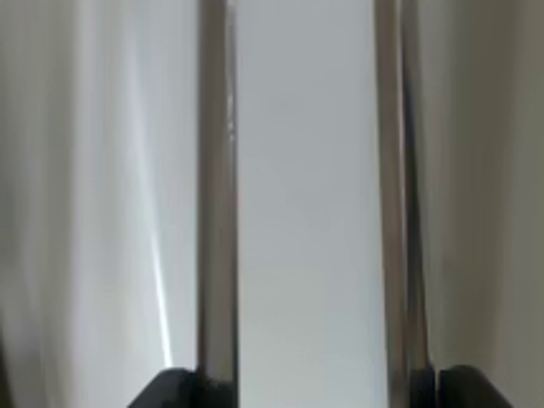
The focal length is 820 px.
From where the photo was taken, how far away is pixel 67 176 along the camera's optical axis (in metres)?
0.165

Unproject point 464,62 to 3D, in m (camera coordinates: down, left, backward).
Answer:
(-0.028, -0.038, -0.158)

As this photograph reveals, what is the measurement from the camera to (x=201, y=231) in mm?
173

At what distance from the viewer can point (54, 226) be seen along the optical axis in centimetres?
17.0

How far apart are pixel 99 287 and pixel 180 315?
1.8 cm

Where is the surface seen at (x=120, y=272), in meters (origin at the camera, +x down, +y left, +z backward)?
(0.014, 0.031, -0.176)

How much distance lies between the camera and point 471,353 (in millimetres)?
189

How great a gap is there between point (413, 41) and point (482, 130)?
2.4 cm

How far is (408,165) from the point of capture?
0.554ft

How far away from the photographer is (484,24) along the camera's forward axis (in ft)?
0.504

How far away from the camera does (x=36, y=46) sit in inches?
6.03

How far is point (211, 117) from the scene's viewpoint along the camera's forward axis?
0.531ft

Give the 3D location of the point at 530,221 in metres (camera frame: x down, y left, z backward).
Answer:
(0.004, -0.054, -0.170)

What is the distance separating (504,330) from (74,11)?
0.374 ft

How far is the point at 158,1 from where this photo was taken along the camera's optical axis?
0.495 feet
